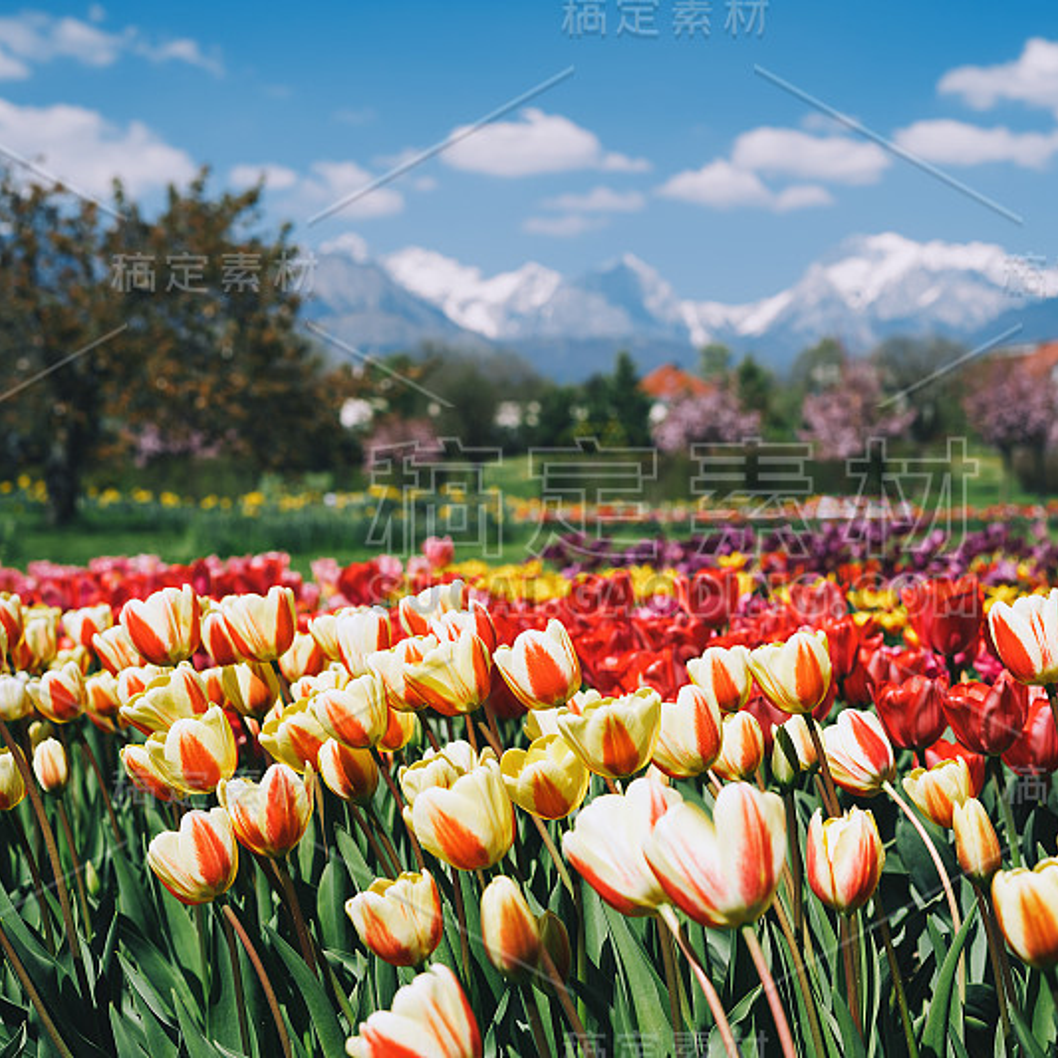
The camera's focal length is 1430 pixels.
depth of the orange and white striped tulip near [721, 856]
about 74.1 centimetres
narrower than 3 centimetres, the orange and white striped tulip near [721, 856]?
nope
